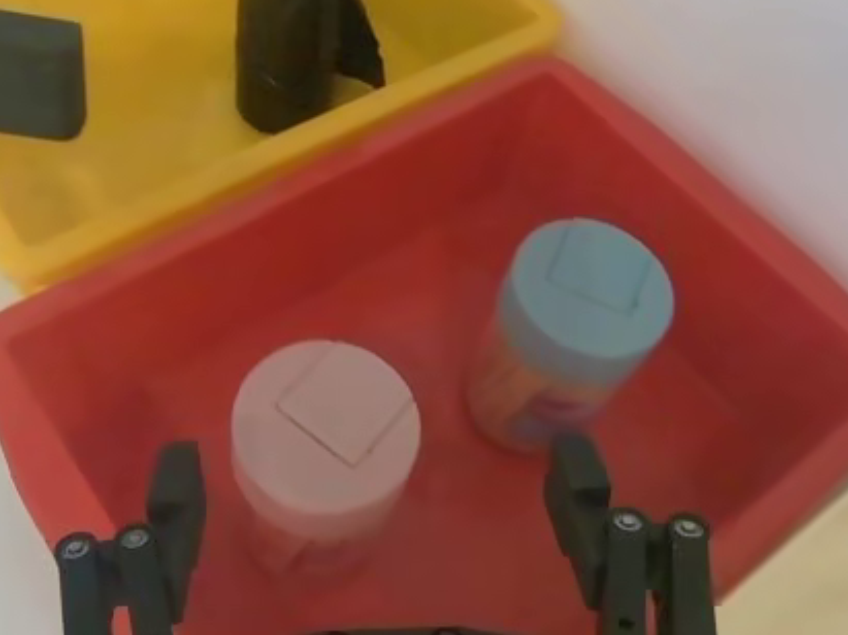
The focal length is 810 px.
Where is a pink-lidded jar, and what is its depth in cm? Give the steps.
Position in the image: (322, 456)
Endpoints: (234, 456), (415, 456)
Apparent size = 415 - 234 = 181 px
True size ≈ 4.6 cm
Depth = focal length * true size / apparent size = 810 * 4.6 / 181 = 20.6 cm
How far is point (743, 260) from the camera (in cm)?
27.6
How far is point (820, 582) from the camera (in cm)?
27.6
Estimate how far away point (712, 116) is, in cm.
29.9
